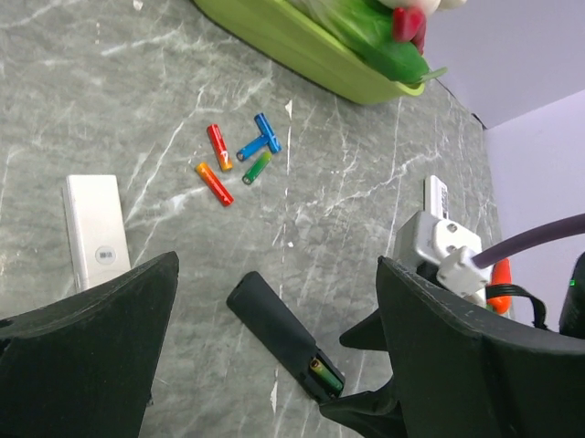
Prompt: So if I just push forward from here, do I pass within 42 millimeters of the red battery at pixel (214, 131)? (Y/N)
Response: N.

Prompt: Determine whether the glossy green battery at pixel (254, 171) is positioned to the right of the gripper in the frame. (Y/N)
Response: N.

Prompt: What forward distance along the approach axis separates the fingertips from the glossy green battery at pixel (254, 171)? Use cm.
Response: 17.3 centimeters.

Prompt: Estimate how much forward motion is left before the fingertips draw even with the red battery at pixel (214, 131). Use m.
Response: 0.186 meters.

